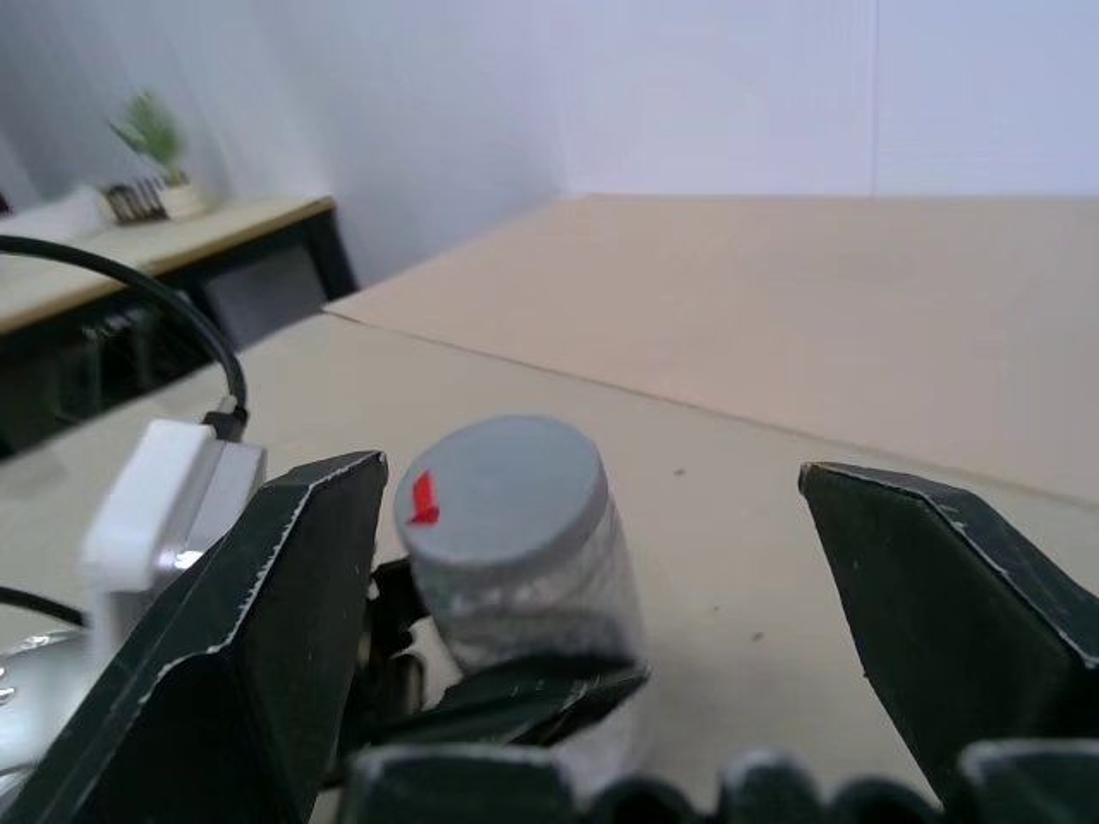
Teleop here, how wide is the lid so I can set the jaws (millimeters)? 56
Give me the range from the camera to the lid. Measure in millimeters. 176
